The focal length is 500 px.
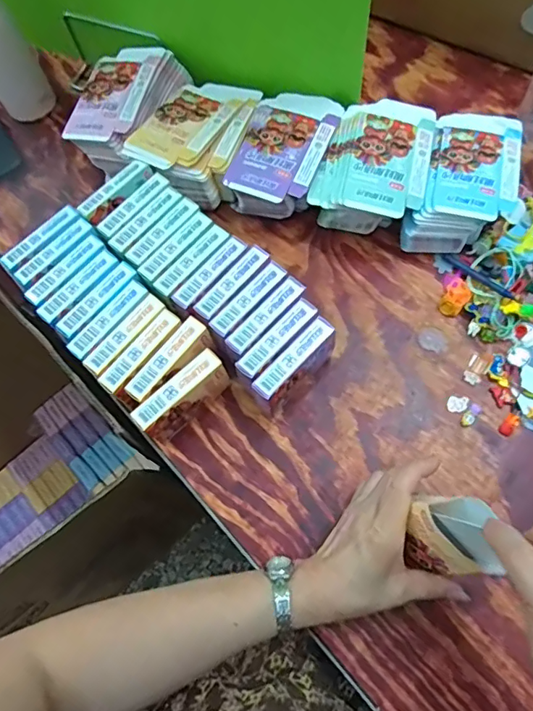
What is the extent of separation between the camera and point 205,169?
0.55m

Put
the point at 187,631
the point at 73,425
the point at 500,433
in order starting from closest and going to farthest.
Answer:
1. the point at 187,631
2. the point at 500,433
3. the point at 73,425

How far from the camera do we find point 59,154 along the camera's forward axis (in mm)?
637

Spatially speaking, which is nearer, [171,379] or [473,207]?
[171,379]

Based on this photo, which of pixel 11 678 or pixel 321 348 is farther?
pixel 321 348

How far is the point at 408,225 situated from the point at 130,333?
0.31 metres

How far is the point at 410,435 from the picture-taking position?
0.48 meters

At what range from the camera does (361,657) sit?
41.4cm

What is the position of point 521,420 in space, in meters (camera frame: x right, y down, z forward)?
(0.246, 0.063, 0.477)

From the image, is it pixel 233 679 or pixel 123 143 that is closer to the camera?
pixel 233 679

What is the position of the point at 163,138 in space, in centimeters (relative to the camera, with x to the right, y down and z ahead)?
(-11.6, -24.4, 56.1)

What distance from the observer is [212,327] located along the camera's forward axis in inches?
18.38

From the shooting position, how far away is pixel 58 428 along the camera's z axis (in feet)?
3.12

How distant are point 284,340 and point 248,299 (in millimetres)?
54

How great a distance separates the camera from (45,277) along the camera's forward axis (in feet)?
1.64

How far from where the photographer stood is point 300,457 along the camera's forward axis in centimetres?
48.1

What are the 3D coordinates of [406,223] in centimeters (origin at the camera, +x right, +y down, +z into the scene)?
(14.9, -14.0, 52.3)

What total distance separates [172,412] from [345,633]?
239 mm

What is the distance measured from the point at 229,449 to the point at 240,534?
3.13 inches

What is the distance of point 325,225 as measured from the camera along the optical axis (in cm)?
56.7

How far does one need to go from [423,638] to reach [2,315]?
66.4 centimetres

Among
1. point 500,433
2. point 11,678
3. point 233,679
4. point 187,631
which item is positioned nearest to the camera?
point 11,678

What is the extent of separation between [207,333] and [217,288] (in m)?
0.05
